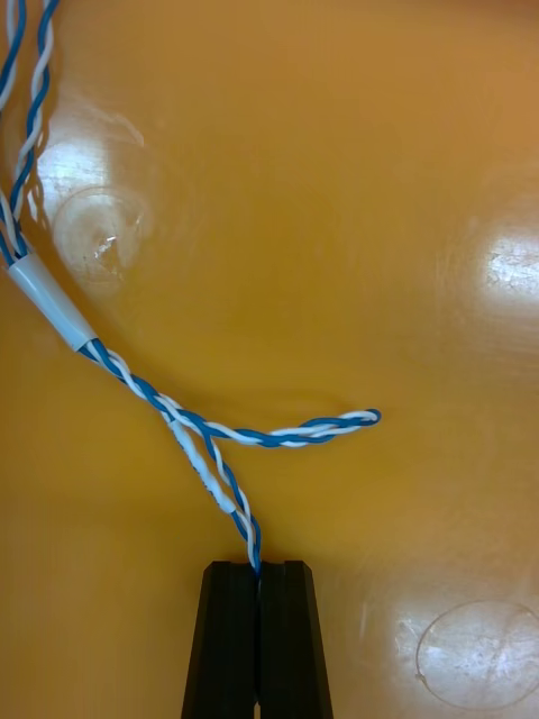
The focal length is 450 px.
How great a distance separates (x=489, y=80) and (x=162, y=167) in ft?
0.211

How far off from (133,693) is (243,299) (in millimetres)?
105

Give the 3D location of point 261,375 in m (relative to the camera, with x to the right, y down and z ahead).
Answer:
(0.000, 0.004, 0.095)

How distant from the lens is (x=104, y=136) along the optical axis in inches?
3.39

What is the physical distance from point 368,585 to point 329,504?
2.4 cm

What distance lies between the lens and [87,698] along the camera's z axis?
114 millimetres

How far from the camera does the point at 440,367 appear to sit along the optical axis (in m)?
0.094

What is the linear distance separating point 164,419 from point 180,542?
3.0cm

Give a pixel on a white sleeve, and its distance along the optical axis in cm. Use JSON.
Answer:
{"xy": [52, 298], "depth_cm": 8.7}

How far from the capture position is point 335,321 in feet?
0.303

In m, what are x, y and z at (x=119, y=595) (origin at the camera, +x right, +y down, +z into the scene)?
(-0.034, 0.058, 0.107)

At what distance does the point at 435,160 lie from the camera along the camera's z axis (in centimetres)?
8.6

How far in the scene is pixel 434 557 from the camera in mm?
103

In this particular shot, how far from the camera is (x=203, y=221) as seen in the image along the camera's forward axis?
0.292ft

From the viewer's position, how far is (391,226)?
8.8cm
